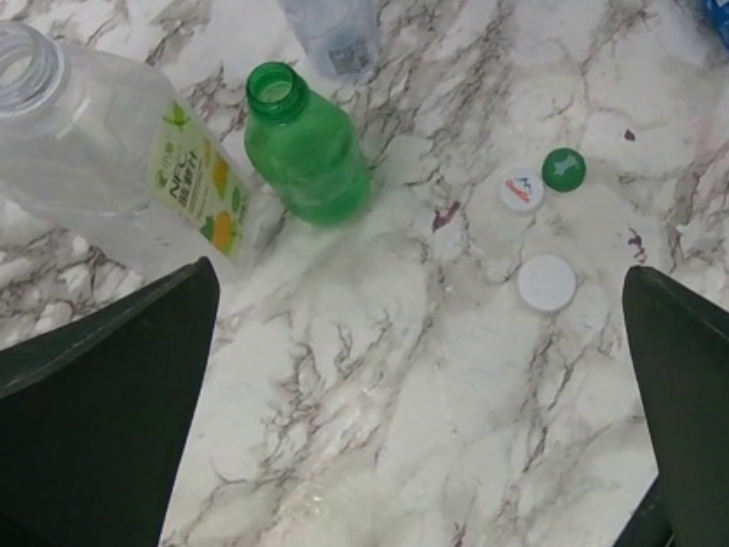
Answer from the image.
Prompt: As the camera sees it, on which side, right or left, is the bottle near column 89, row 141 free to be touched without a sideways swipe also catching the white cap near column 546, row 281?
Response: left

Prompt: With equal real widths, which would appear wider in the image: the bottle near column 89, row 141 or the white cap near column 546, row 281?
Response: the bottle

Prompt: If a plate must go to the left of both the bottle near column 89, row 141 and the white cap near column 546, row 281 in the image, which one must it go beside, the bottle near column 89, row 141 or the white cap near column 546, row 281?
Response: the bottle

